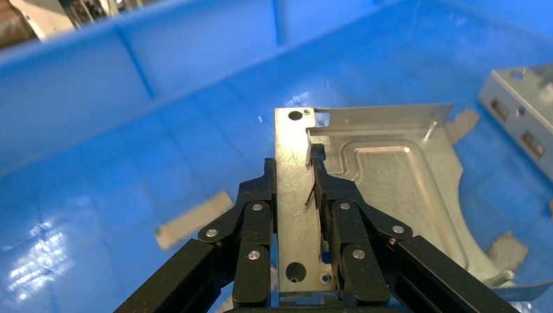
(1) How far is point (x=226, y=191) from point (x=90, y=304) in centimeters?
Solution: 13.9 centimeters.
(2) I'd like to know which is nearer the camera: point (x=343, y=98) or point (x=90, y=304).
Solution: Point (x=90, y=304).
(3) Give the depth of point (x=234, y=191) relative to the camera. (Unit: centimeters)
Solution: 28.7 centimeters.
